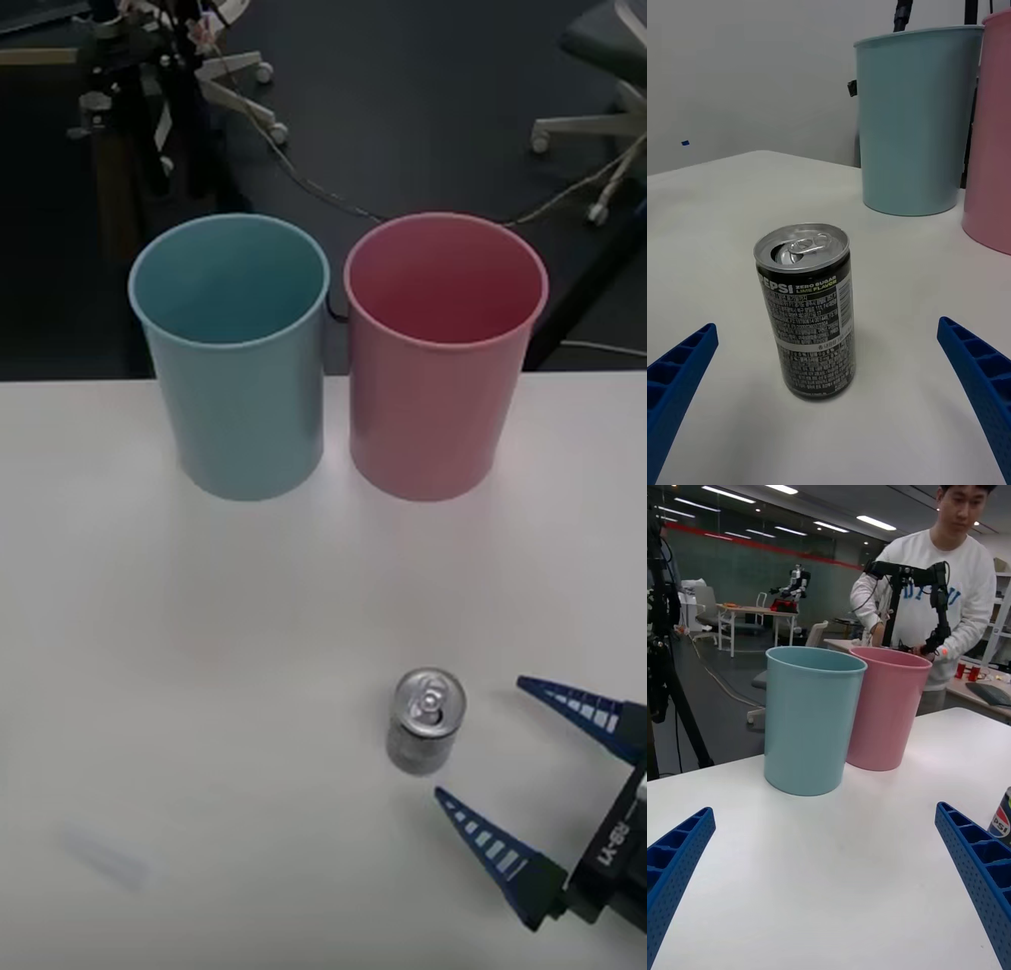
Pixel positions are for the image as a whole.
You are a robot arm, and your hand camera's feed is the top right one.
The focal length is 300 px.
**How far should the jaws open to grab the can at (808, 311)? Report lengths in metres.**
Just about 0.049 m.

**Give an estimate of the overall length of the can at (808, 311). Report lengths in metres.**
0.111 m end to end.

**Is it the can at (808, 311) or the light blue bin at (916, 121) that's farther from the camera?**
The light blue bin, it's more distant.

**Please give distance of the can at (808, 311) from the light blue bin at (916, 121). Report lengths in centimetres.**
30.4 cm or so.

